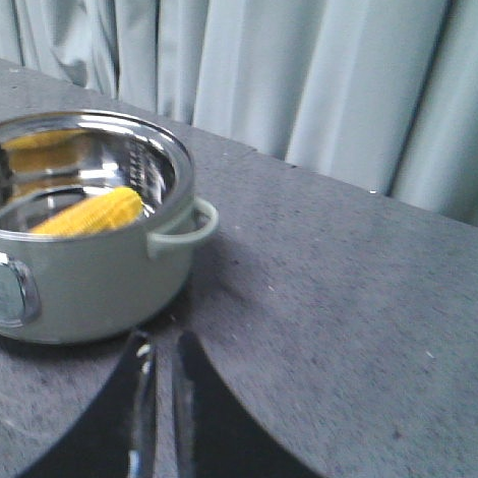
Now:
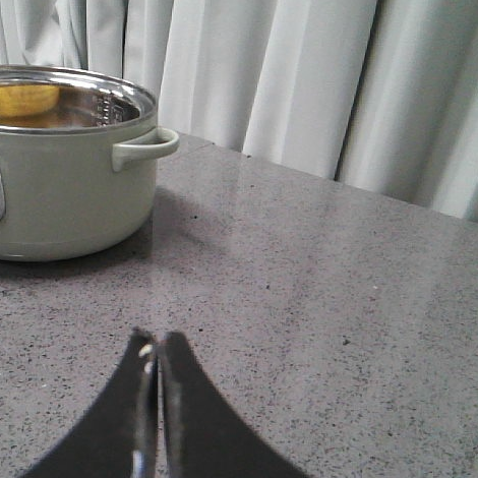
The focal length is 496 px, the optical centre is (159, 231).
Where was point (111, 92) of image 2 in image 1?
[147, 139]
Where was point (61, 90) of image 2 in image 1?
[92, 133]
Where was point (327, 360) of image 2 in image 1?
[378, 466]
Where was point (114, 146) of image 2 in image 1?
[149, 238]
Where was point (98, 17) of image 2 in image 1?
[128, 12]
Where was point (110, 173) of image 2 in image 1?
[145, 261]
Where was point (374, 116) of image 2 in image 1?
[435, 132]
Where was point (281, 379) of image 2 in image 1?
out of view
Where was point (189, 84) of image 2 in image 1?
[228, 87]
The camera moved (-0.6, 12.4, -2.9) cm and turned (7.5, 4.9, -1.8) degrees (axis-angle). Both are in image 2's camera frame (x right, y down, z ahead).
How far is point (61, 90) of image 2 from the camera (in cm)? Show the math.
In image 1: (92, 133)
Lens distortion: small
With the camera's turn undone = (92, 133) rotated by (-7.5, -4.9, 1.8) degrees = (52, 195)
Parallax in y = 195 - 90 = 105 px
Pixels from centre = 195 - 231 = -36 px
Depth = (focal length * move down - pixels from centre * move ahead) / parallax = (496 * 12.4 - (-36) * (-2.9)) / 105 = (6150.4 - 104.4) / 105 = 6046 / 105 = 57.6 cm
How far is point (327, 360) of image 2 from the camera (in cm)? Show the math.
In image 1: (378, 466)
Lens distortion: small
With the camera's turn undone = (378, 466) rotated by (-7.5, -4.9, 1.8) degrees = (334, 548)
Parallax in y = 548 - 360 = 188 px
Pixels from centre = 548 - 231 = 317 px
Depth = (focal length * move down - pixels from centre * move ahead) / parallax = (496 * 12.4 - 317 * (-2.9)) / 188 = (6150.4 - (-919.3)) / 188 = 7069.7 / 188 = 37.6 cm
